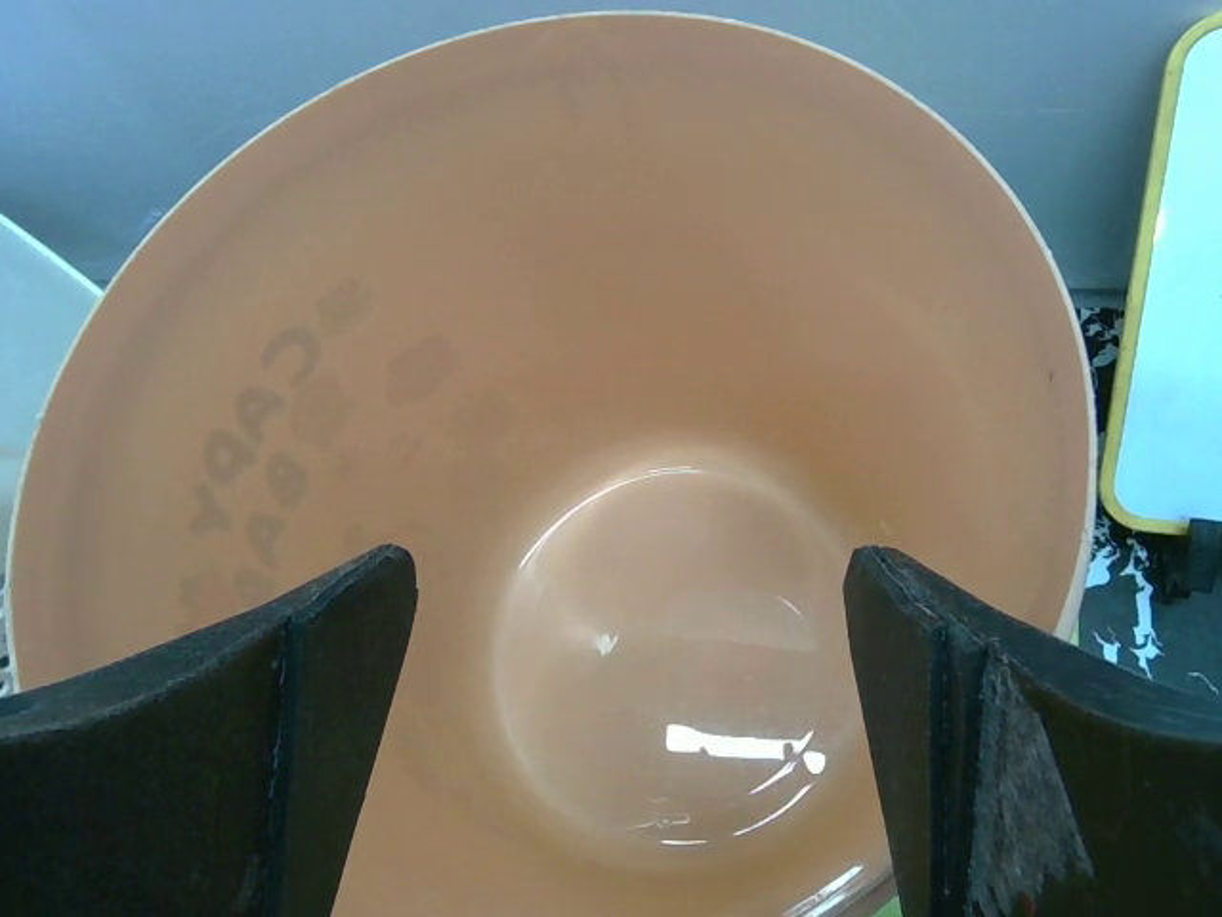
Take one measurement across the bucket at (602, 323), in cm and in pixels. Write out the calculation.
Real span ~ 22.9 cm
Opposite edges: (30, 460), (1092, 469)
Apparent span = sqrt((1092 - 30)**2 + (469 - 460)**2) = 1062 px
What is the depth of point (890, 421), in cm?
27.8
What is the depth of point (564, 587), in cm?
40.6
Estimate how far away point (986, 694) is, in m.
0.089
